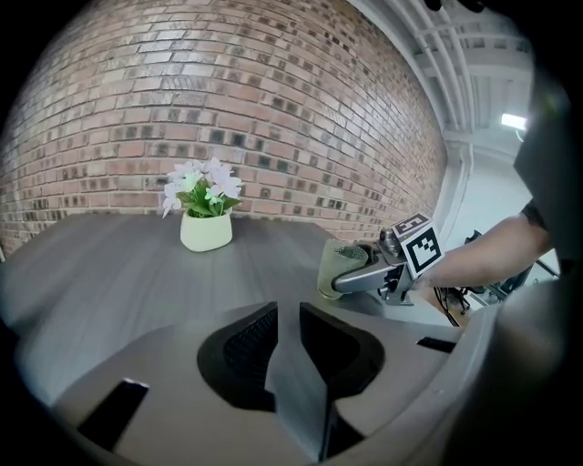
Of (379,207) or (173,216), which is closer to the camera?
(173,216)

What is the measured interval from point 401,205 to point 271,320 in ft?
5.041

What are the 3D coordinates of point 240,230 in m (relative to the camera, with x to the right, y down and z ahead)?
(-0.167, -0.004, 0.433)

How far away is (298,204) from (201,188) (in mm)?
464

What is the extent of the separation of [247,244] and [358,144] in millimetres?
766

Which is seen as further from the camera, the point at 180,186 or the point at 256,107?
the point at 256,107

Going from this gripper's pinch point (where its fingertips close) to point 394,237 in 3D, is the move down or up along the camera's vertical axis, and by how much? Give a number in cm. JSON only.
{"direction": "up", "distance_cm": 4.4}

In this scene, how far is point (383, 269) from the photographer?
0.173m

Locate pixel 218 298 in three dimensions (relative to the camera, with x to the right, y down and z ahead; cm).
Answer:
(-11.3, 10.5, 18.7)

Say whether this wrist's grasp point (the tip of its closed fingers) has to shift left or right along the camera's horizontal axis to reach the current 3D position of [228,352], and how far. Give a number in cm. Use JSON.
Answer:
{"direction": "left", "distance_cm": 3.5}

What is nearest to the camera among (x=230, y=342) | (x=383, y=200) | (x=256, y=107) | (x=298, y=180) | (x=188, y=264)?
(x=230, y=342)

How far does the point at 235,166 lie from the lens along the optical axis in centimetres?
46.0

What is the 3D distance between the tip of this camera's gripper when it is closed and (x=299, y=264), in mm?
224

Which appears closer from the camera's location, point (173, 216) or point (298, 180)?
point (173, 216)

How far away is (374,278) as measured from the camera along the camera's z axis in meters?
0.177

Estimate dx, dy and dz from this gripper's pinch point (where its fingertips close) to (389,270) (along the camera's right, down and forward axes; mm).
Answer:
(138, 5, 64)

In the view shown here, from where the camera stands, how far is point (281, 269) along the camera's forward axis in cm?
29.7

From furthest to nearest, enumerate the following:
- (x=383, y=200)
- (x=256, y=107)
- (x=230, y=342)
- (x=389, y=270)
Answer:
(x=383, y=200), (x=256, y=107), (x=389, y=270), (x=230, y=342)

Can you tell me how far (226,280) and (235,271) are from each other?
31mm

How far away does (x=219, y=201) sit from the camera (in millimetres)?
262

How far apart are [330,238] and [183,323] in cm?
53.8

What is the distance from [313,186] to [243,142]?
363 mm

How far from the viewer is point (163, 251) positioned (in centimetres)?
23.9

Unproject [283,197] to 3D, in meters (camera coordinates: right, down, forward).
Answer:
(-0.033, -0.154, 0.597)

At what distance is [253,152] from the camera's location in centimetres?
46.6

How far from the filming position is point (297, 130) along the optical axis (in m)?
0.492

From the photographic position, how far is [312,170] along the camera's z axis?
600mm
